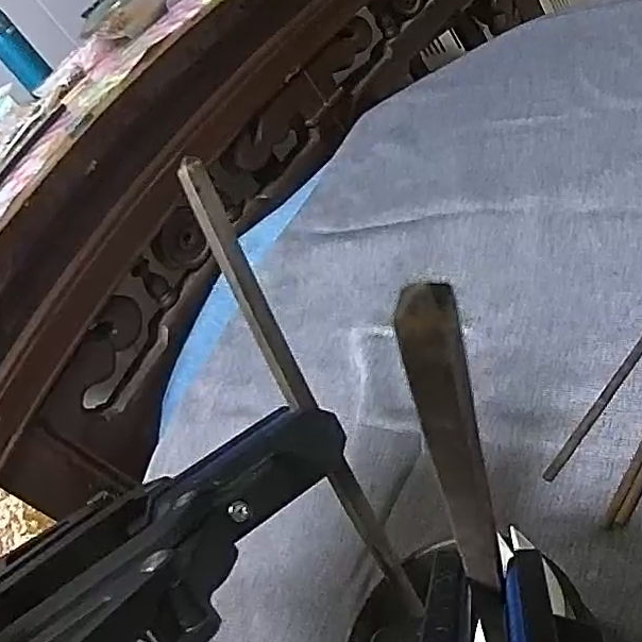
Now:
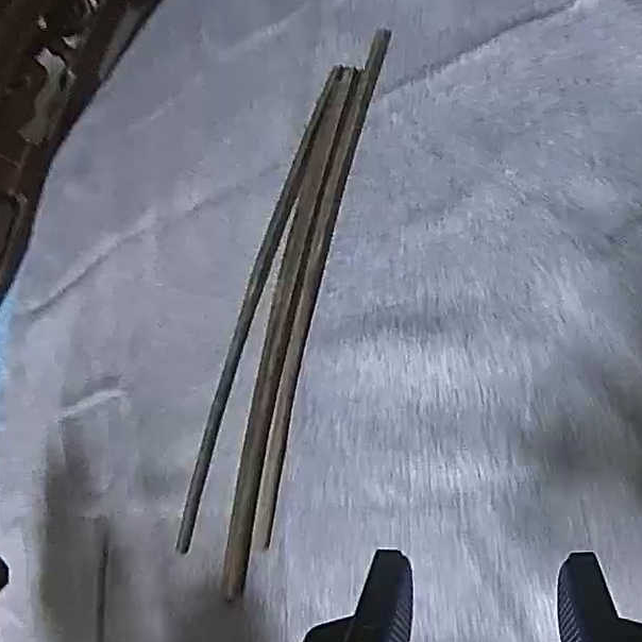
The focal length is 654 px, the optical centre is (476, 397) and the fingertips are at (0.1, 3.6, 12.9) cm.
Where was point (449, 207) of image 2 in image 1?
out of view
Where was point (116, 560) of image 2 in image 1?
[424, 475]
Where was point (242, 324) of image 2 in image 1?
out of view
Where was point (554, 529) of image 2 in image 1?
out of view
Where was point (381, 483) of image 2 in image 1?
out of view
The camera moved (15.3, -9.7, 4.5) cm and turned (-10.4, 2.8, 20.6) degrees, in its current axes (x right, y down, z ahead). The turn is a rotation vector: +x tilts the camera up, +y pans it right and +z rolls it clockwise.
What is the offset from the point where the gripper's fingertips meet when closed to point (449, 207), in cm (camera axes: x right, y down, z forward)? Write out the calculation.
Same point in image 1: out of view, so can't triangulate
Depth by eye ≈ 23.1 cm
Right of the camera ≈ -1.0 cm
Down from the camera ≈ -6.9 cm
Offset = (right, down, depth) - fingertips = (-1.0, -6.9, 23.1) - (0.1, 3.6, 12.9) = (-1.1, -10.5, 10.2) cm
If I closed now, would that point be between the fingertips? no
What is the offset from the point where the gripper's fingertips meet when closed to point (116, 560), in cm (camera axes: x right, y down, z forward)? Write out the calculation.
Same point in image 1: (424, 475)
Lens distortion: too large to triangulate
Depth by eye ≈ 29.9 cm
Right of the camera ≈ -18.9 cm
Down from the camera ≈ 8.6 cm
Offset = (right, down, depth) - fingertips = (-18.9, 8.6, 29.9) - (0.1, 3.6, 12.9) = (-19.0, 5.0, 17.0) cm
If I closed now, would that point be between the fingertips? no
